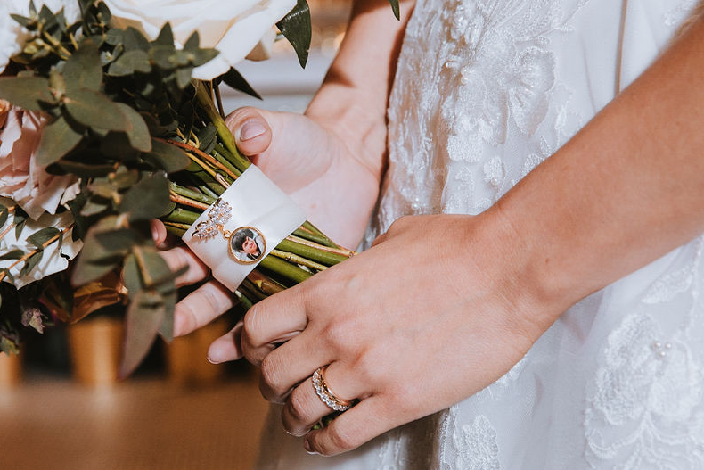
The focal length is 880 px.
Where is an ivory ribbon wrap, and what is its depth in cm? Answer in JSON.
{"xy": [250, 213], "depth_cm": 34.1}
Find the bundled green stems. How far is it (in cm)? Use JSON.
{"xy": [213, 185], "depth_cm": 35.1}
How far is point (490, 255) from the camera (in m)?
0.298
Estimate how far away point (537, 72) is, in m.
0.321
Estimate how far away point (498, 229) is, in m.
0.296
